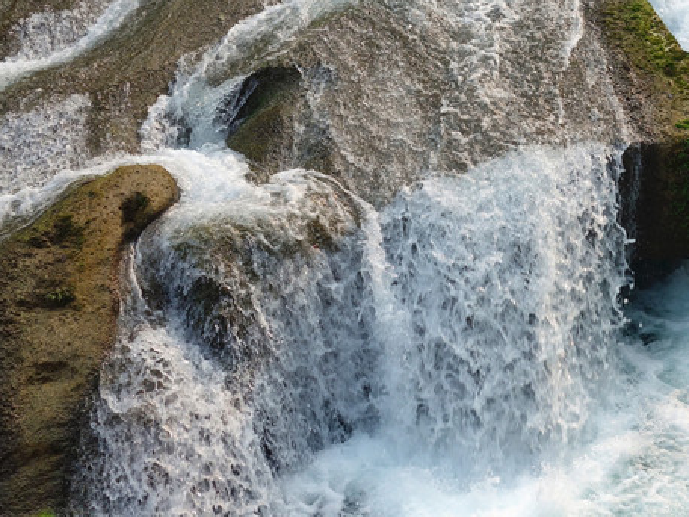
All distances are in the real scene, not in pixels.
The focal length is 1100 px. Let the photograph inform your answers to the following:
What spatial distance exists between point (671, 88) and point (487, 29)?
1.26 metres

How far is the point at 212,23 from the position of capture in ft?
24.4

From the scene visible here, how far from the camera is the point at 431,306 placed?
614cm

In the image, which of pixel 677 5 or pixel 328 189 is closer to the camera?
pixel 328 189

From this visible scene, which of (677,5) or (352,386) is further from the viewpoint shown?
(677,5)

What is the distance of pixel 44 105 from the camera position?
6.89 m

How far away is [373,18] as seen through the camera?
278 inches

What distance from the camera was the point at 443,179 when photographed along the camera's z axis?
20.6 ft

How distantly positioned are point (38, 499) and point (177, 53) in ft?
10.1

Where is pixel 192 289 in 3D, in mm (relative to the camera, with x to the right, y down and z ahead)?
(-756, 149, 5811)

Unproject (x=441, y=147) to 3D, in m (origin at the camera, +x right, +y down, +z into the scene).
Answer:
(0.57, -0.65, 6.41)

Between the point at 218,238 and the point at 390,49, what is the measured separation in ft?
6.10

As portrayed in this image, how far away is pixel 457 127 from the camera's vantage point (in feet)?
21.3

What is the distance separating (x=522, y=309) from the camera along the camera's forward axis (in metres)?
6.11

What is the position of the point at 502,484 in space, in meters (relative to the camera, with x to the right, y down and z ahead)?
(0.85, 1.20, 5.94)

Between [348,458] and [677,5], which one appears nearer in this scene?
[348,458]

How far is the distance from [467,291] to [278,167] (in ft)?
4.25

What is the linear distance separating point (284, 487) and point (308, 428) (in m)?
0.35

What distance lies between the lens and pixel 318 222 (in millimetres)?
6058

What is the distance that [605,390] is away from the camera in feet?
20.9

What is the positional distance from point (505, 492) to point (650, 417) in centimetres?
97
